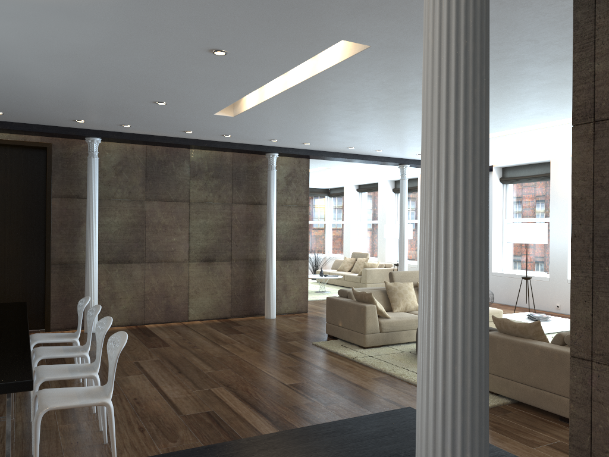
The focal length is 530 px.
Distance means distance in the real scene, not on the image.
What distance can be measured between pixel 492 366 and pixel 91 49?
14.8 ft

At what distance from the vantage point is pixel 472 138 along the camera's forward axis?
1240mm

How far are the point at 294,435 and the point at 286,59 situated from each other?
138 inches

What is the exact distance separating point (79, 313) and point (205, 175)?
405 centimetres

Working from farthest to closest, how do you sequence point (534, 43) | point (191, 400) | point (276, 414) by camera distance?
point (191, 400) > point (276, 414) > point (534, 43)

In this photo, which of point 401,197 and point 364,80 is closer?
point 364,80

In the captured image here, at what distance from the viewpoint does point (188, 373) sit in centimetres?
567

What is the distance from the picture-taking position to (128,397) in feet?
16.0

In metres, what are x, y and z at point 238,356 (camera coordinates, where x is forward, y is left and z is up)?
(6.49, 0.82, -1.57)

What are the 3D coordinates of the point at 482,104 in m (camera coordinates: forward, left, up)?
(1.26, -0.43, 0.30)

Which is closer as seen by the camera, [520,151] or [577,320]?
[577,320]

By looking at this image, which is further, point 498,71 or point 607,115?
point 498,71

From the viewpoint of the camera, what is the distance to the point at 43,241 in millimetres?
8013

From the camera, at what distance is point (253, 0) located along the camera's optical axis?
3.30 m

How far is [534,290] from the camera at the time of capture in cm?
1067

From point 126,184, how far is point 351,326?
13.8 feet

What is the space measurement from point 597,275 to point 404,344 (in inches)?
203

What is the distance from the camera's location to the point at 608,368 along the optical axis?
7.09 ft

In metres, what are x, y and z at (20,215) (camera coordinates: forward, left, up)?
(7.87, 4.24, 0.20)

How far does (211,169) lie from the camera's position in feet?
29.6

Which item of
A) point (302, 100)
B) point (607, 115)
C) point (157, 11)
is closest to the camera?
point (607, 115)

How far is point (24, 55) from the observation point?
14.5 feet

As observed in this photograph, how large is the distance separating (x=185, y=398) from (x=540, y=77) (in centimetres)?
442
